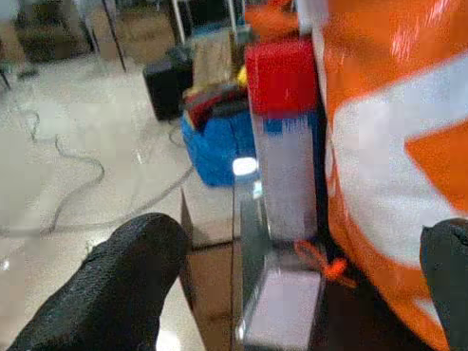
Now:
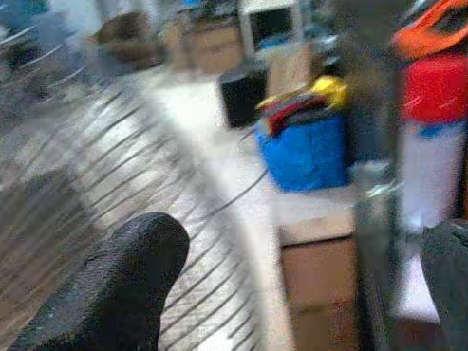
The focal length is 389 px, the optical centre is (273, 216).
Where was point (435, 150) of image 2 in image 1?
[286, 147]
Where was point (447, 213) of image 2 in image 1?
[311, 218]
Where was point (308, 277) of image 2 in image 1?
[214, 282]
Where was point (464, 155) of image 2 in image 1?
[320, 152]
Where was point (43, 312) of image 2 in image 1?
on the gripper
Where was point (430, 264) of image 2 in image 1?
on the gripper
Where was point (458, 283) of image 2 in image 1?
on the gripper
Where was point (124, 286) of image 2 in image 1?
on the gripper
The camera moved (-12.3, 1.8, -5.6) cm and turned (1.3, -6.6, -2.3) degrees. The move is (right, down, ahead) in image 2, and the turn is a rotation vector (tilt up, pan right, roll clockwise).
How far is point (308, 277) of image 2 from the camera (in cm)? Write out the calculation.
Match in image 1: (214, 282)
Lens distortion: small
With the camera's turn undone = (214, 282) rotated by (-1.3, 6.6, 2.3) degrees = (256, 289)
Disparity in x = 256 - 308 = -52 px
Pixels from centre = 256 - 273 = -17 px
Depth = (focal length * move right - pixels from centre * move ahead) / disparity = (389 * (-12.3) - (-17) * (-5.6)) / (-52) = (-4784.7 - 95.2) / (-52) = -4879.9 / (-52) = 93.8 cm
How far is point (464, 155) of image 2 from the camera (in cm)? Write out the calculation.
Match in image 1: (320, 152)
Lens distortion: small
With the camera's turn undone = (320, 152) rotated by (-1.3, 6.6, 2.3) degrees = (368, 163)
Disparity in x = 368 - 464 = -96 px
Pixels from centre = 368 - 273 = 95 px
Depth = (focal length * move right - pixels from centre * move ahead) / disparity = (389 * (-12.3) - 95 * (-5.6)) / (-96) = (-4784.7 - (-532)) / (-96) = -4252.7 / (-96) = 44.3 cm
